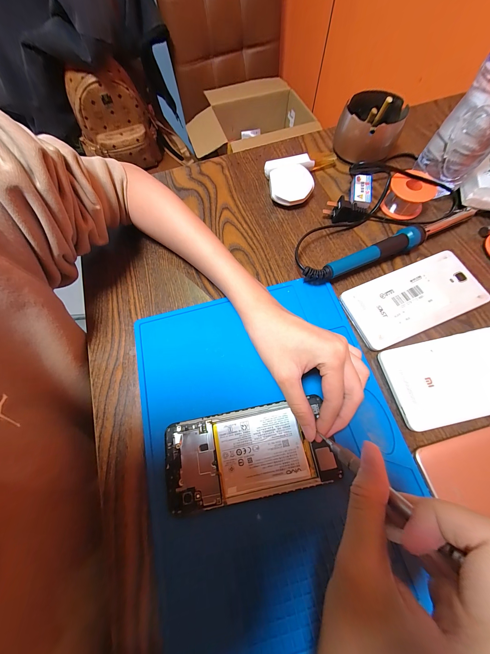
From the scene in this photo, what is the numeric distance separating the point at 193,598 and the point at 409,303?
0.325 metres

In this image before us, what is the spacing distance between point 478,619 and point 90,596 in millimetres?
296

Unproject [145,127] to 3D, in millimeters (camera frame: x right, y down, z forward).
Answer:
(-324, -647, 708)

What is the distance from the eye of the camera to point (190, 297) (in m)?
0.260

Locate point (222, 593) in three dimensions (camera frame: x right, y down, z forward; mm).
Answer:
(-17, 205, 167)

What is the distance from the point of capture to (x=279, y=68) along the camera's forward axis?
0.869 meters

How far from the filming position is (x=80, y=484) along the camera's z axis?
0.236 m

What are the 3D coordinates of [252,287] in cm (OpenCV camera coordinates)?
(0.7, -3.7, 20.6)

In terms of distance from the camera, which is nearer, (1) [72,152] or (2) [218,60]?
(1) [72,152]

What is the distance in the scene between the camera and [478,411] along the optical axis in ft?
0.651

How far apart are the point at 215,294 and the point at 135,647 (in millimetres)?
295

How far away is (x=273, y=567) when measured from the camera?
17.1 centimetres

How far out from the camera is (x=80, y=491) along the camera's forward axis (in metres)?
0.233

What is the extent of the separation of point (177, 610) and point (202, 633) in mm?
23

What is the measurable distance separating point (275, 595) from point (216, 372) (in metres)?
0.176

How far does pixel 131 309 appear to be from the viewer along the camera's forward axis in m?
0.258

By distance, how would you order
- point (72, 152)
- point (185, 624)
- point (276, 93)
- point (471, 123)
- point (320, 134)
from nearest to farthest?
point (185, 624) → point (72, 152) → point (471, 123) → point (320, 134) → point (276, 93)

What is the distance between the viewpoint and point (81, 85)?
0.583m

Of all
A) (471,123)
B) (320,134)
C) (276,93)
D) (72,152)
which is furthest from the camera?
(276,93)

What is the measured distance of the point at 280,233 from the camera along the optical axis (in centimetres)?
28.8

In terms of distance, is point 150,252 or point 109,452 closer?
point 109,452

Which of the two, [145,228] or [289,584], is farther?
[145,228]

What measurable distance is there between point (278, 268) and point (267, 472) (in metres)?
0.215
